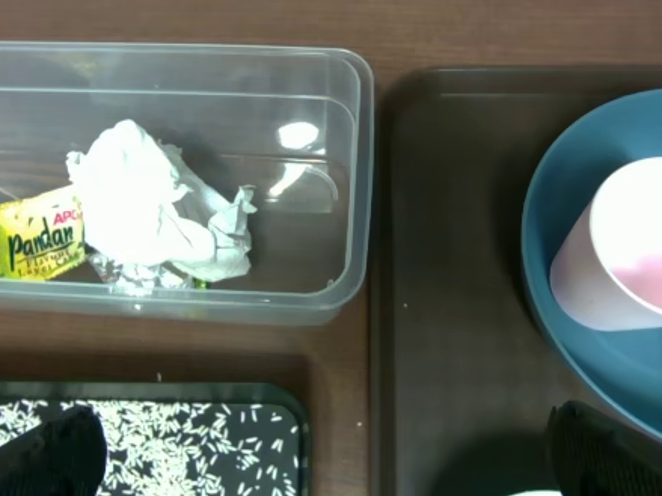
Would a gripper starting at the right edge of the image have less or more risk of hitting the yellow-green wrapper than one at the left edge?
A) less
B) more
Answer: A)
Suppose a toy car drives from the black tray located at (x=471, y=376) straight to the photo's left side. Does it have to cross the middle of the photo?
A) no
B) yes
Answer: B)
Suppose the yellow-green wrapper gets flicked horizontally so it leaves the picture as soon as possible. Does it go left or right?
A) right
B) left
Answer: B)
